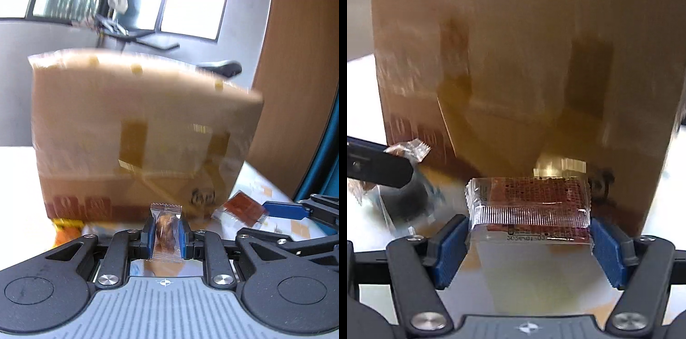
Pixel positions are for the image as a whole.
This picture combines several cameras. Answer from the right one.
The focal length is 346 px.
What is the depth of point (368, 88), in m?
0.519
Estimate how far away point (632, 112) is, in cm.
21.3
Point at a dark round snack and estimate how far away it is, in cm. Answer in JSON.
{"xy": [404, 202], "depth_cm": 27.8}
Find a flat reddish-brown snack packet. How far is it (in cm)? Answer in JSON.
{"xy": [531, 209], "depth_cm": 14.1}
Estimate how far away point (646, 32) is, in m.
0.187
